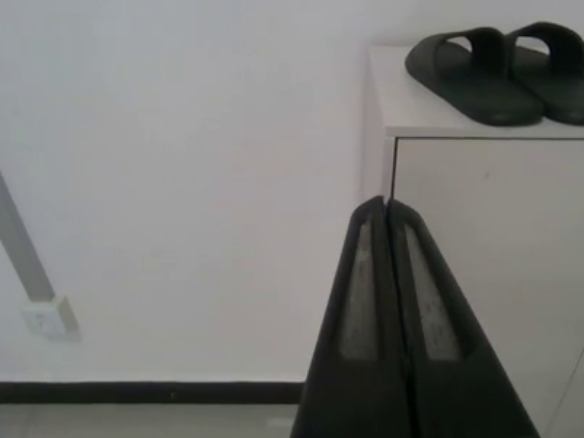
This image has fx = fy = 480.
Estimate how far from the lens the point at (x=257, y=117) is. Roughly 57.9 centimetres from the viewpoint.
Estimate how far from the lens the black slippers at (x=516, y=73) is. Roughly 38.3 centimetres from the viewpoint.
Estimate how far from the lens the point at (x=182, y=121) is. Roughly 58.8 centimetres from the viewpoint.
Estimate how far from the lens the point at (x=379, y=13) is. Roughly 51.6 centimetres from the viewpoint.
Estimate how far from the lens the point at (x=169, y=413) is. Roughly 83.6 centimetres from the viewpoint.
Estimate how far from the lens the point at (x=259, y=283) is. Roughly 70.5 centimetres from the viewpoint.
